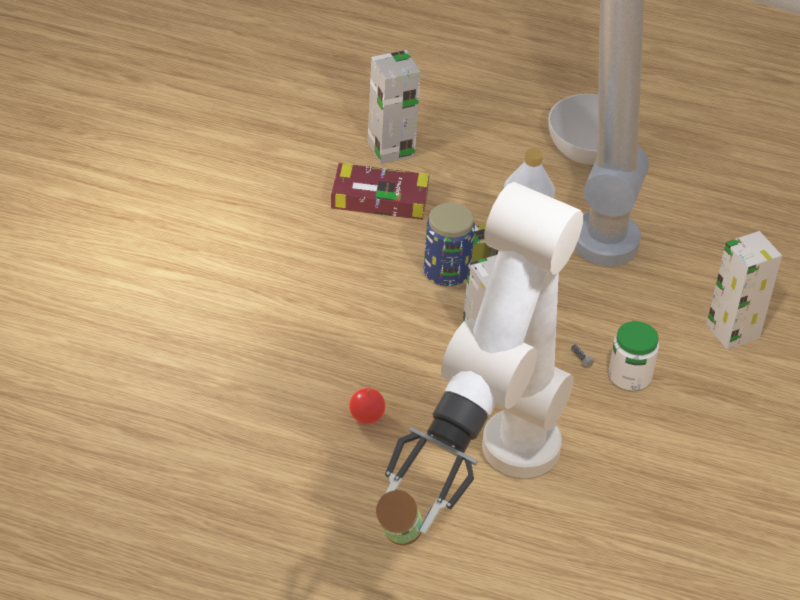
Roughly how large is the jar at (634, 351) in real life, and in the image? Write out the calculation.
Actual size: about 11.8 cm
Edges: (627, 389), (640, 322)
Apparent size = sqrt((640 - 627)^2 + (389 - 322)^2) = 68 px
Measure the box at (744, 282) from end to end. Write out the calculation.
Actual size: about 22.3 cm
Edges: (728, 349), (758, 231)
Apparent size = sqrt((758 - 728)^2 + (349 - 231)^2) = 122 px
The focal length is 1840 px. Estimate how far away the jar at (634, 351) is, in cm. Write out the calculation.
Distance from the camera = focal length * actual size / apparent size = 1840 * 11.8 / 68 = 319.3 cm
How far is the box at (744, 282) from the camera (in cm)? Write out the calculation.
Distance from the camera = focal length * actual size / apparent size = 1840 * 22.3 / 122 = 336.3 cm
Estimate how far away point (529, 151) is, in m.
3.11
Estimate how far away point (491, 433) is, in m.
3.02
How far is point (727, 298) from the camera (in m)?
3.18
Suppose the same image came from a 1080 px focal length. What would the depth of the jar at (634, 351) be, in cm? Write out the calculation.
Distance from the camera = focal length * actual size / apparent size = 1080 * 11.8 / 68 = 187.4 cm
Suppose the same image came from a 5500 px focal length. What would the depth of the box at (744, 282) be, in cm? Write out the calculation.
Distance from the camera = focal length * actual size / apparent size = 5500 * 22.3 / 122 = 1005.3 cm
